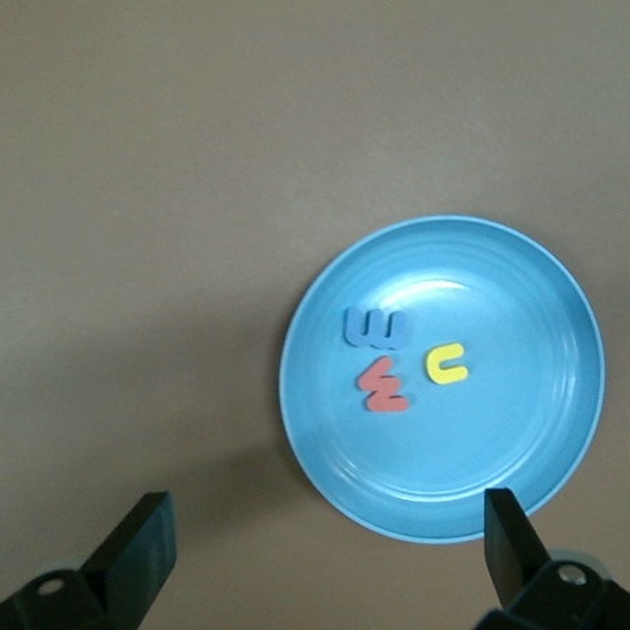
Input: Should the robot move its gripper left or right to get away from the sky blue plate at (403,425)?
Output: left
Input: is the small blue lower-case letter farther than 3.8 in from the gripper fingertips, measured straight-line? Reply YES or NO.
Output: YES
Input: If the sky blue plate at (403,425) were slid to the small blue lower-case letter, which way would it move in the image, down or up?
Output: up
